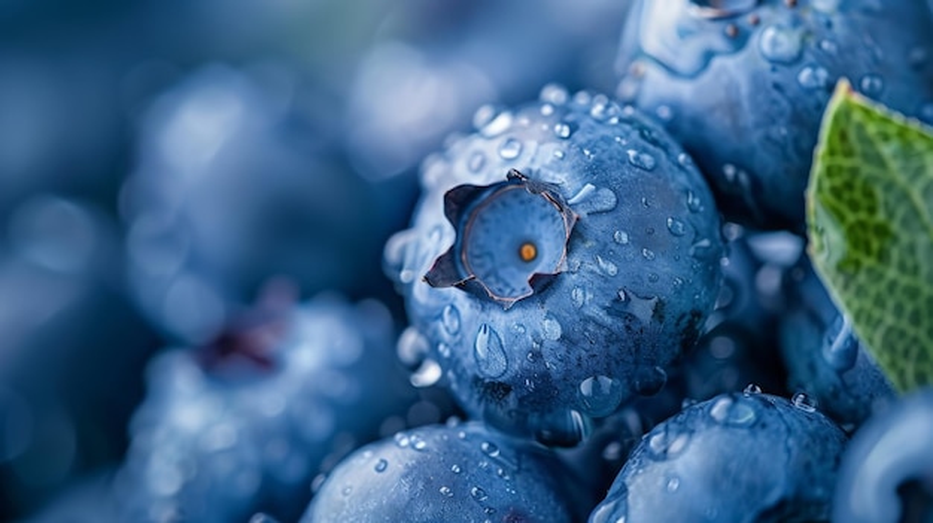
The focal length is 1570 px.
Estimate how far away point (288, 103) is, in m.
0.101
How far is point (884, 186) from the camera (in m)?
0.056
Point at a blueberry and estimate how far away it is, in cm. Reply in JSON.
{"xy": [556, 264], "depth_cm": 6.4}
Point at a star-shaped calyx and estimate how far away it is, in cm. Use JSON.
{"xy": [504, 239], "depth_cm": 6.7}
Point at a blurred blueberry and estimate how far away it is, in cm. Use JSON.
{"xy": [245, 203], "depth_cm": 9.5}
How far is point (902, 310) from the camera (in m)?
0.056
